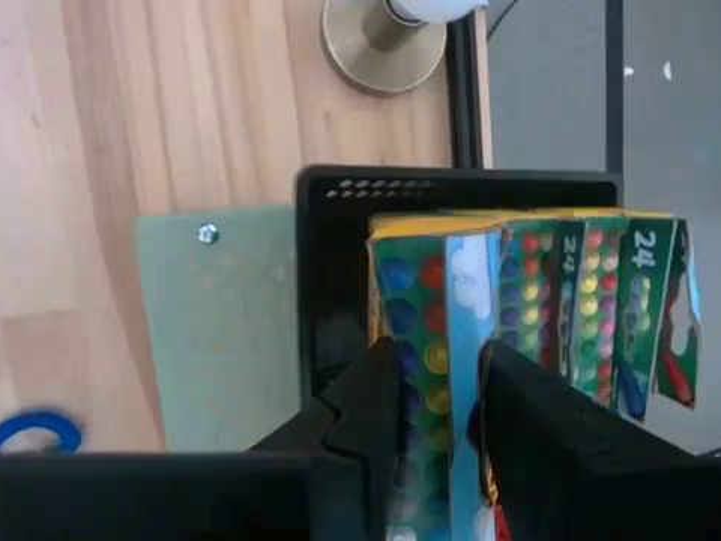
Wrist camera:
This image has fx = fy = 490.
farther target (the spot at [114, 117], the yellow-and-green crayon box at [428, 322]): The spot at [114, 117]
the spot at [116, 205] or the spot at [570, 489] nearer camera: The spot at [570, 489]
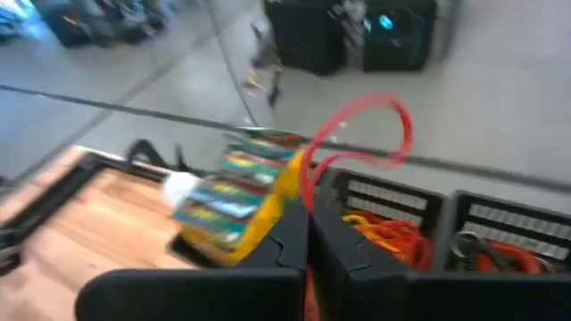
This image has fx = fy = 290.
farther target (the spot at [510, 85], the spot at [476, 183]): The spot at [510, 85]
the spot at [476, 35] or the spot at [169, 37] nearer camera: The spot at [476, 35]
